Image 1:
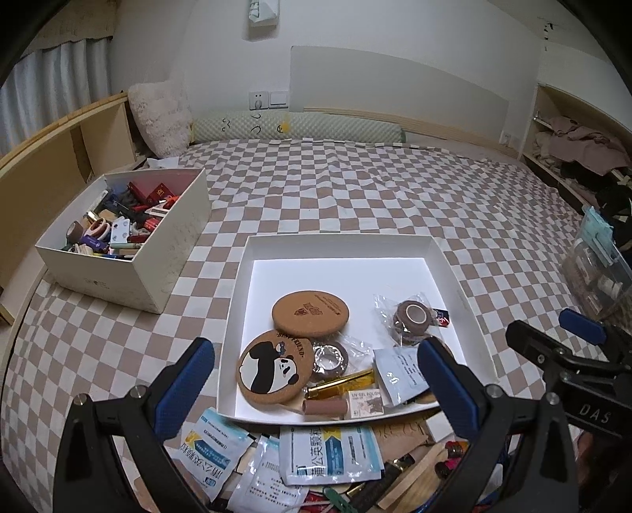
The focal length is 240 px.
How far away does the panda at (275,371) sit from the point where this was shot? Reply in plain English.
Looks like 245 millimeters.
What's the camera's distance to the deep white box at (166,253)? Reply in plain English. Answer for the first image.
Looks like 315 millimeters.
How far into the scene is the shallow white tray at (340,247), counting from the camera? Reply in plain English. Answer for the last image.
Roughly 395 millimeters from the viewpoint.
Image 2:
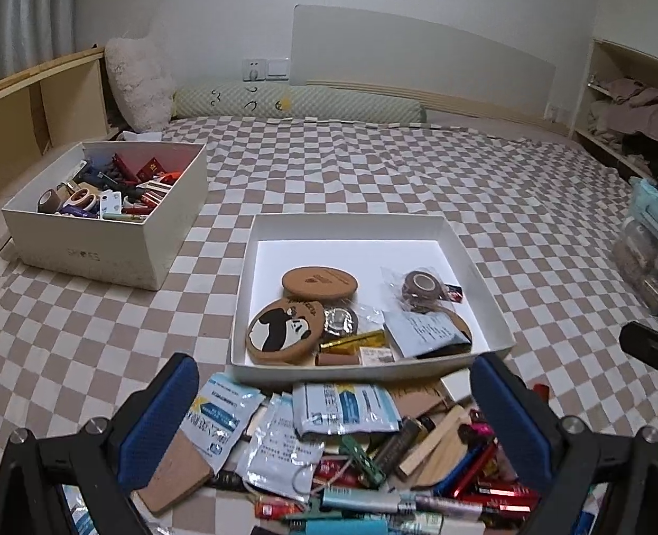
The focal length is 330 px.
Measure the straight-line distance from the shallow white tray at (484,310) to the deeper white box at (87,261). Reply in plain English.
roughly 562 millimeters
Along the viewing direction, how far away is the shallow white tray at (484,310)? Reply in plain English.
It's roughly 395 millimeters from the lens.
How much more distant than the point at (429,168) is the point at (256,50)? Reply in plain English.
169 millimeters more distance.
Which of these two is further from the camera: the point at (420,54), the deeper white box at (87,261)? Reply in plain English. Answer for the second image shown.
The point at (420,54) is farther.
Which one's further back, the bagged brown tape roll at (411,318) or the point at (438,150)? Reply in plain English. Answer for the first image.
The point at (438,150) is further.
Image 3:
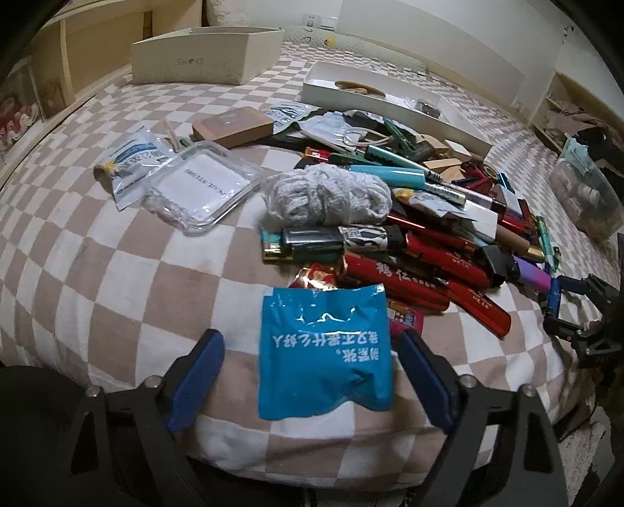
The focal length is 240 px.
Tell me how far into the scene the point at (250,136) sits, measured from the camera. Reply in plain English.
207 millimeters from the camera.
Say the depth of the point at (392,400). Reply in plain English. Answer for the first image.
I'd say 211 millimeters.
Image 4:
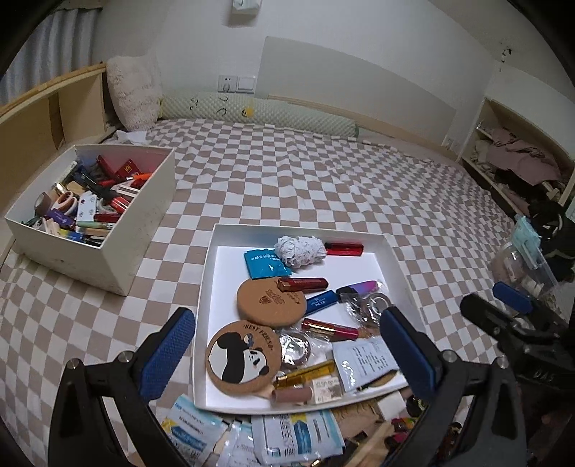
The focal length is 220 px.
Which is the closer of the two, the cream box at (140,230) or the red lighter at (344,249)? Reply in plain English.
The cream box, I think.
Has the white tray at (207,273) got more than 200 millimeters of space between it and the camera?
yes
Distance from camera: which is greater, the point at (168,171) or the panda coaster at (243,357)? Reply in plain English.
The point at (168,171) is further.
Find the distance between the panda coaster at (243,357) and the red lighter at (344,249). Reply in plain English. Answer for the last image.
Approximately 264 millimeters.
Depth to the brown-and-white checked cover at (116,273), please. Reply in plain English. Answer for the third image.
It's roughly 111 millimeters from the lens.
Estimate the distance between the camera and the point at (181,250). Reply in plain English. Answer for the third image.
Depth: 130 millimeters.
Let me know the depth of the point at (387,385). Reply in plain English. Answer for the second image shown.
Approximately 322 millimeters.
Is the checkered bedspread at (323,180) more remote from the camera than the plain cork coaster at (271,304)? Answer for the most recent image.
yes
